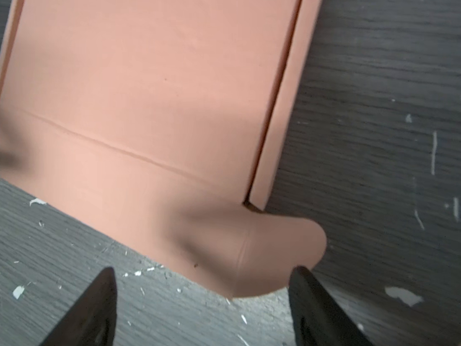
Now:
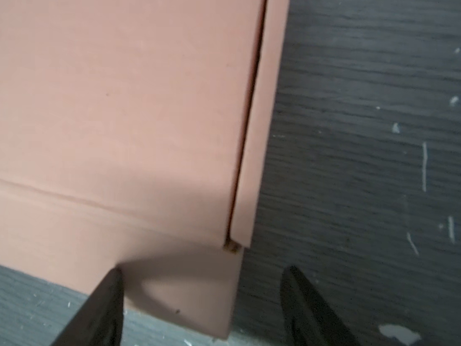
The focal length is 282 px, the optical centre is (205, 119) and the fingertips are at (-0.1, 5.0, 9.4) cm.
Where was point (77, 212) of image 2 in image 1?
[134, 166]
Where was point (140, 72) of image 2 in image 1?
[192, 66]
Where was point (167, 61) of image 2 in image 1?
[213, 58]
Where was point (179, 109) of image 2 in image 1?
[222, 95]
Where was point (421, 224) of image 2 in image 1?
[428, 203]
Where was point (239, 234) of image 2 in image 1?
[256, 199]
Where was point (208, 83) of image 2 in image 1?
[244, 75]
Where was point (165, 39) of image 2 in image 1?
[212, 40]
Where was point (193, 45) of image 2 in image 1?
[234, 46]
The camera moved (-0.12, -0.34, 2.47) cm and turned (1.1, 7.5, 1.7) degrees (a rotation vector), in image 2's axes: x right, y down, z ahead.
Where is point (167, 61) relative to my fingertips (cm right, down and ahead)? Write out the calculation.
Match in image 1: (213, 58)
Lens distortion: small
Corrected for the turn = (213, 58) rotated by (-1.1, -7.5, -1.7) degrees = (174, 64)
Parallax in x = 174 - 167 = 7 px, too small to triangulate
Estimated depth ~ 8.6 cm
Right of the camera = (x - centre x) * depth / focal length = (167 - 205) * 8.6 / 282 = -1.2 cm
Down from the camera = (y - centre y) * depth / focal length = (61 - 119) * 8.6 / 282 = -1.8 cm
From the fingertips = (right, down, depth) - fingertips = (-1.2, -1.8, 8.6) - (-0.1, 5.0, 9.4) = (-1.1, -6.8, -0.8) cm
If I closed now, would that point be between the fingertips? no
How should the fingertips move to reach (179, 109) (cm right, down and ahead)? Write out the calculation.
Match in image 1: (222, 95)
Lens distortion: small
Corrected for the turn = (222, 95) rotated by (-1.1, -7.5, -1.7) degrees = (184, 100)
Parallax in y = 100 - 109 = -9 px, too small to triangulate
Estimated depth ~ 8.4 cm
Right of the camera = (x - centre x) * depth / focal length = (179 - 205) * 8.4 / 282 = -0.8 cm
Down from the camera = (y - centre y) * depth / focal length = (109 - 119) * 8.4 / 282 = -0.3 cm
From the fingertips = (right, down, depth) - fingertips = (-0.8, -0.3, 8.4) - (-0.1, 5.0, 9.4) = (-0.7, -5.3, -1.0) cm
If I closed now, would that point be between the fingertips? no
